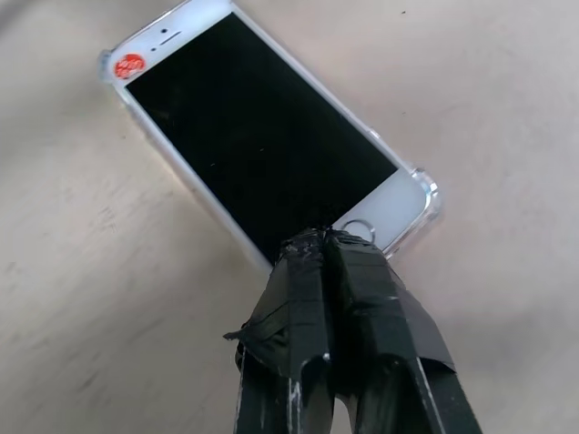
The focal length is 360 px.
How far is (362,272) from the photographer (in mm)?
69

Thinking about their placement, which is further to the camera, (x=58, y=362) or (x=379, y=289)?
(x=58, y=362)

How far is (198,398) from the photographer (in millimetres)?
94

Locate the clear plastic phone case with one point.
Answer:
(427, 186)

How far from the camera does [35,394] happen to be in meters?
0.097

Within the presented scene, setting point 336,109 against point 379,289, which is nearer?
point 379,289

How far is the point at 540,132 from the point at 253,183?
9.1 centimetres

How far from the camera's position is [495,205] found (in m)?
0.105

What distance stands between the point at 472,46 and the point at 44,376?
16.9 cm

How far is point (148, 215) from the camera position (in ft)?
0.366

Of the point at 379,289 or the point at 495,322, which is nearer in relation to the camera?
the point at 379,289

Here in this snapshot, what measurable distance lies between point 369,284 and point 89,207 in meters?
0.094

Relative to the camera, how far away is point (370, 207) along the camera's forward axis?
0.105m

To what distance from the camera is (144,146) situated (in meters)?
0.119

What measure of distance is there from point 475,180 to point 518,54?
0.169 ft

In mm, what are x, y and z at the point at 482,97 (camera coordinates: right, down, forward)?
(63, -39, 117)

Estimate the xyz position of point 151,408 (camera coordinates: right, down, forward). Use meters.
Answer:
(-0.037, 0.051, 0.094)

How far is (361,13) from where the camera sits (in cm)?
12.9
